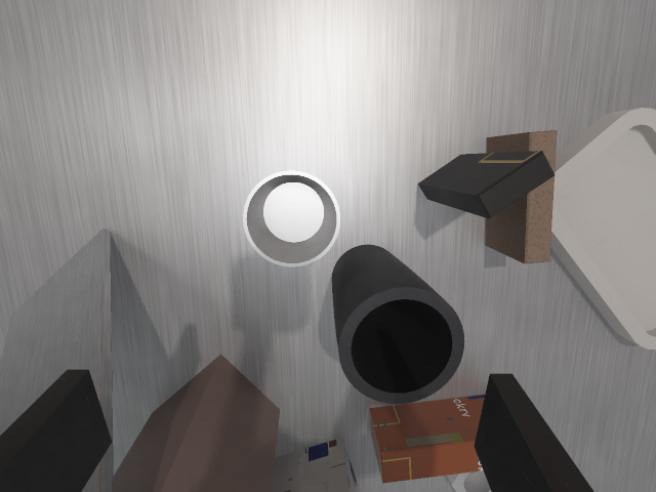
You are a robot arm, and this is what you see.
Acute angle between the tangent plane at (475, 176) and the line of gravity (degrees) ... 0 deg
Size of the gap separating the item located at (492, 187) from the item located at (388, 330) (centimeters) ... 3.5cm
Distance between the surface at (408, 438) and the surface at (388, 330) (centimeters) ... 7.2cm
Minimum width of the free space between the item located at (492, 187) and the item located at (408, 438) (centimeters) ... 13.4cm
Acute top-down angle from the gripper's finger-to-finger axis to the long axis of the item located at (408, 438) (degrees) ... 6 deg
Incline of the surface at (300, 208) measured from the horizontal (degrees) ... 0 deg
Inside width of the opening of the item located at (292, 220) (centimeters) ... 4.4cm
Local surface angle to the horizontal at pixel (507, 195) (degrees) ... 0 deg
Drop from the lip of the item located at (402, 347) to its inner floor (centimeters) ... 8.3cm
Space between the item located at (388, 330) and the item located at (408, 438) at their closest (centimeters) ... 6.6cm
